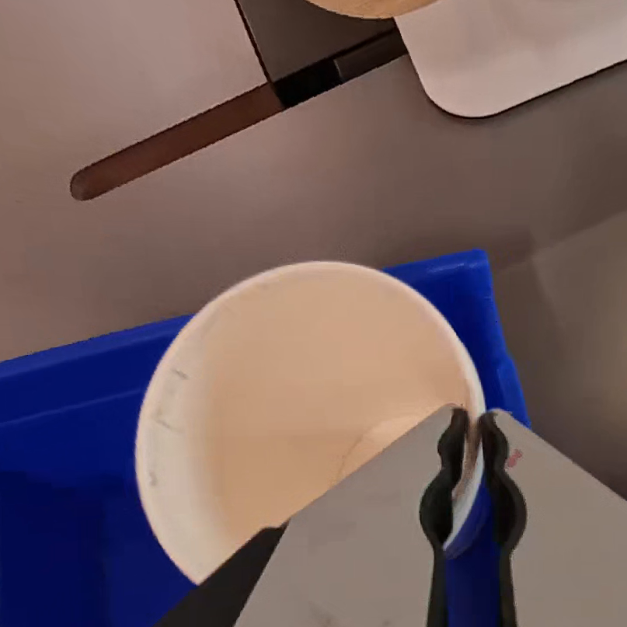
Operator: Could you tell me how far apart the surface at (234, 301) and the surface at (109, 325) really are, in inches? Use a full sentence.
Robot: The distance of the surface at (234, 301) from the surface at (109, 325) is about 8.2in.
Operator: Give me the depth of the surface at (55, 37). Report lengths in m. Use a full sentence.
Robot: The estimated depth of the surface at (55, 37) from the camera is 0.449m.
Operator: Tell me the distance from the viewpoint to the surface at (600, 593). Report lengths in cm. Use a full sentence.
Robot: Relative to the camera, the surface at (600, 593) sits at a depth of 7.0cm.
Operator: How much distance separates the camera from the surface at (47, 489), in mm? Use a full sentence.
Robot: The distance from the camera to the surface at (47, 489) is 286mm.
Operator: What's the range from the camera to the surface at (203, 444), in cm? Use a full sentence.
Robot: The depth of the surface at (203, 444) is 16.1cm.
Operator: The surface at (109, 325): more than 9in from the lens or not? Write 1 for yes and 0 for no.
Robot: 1
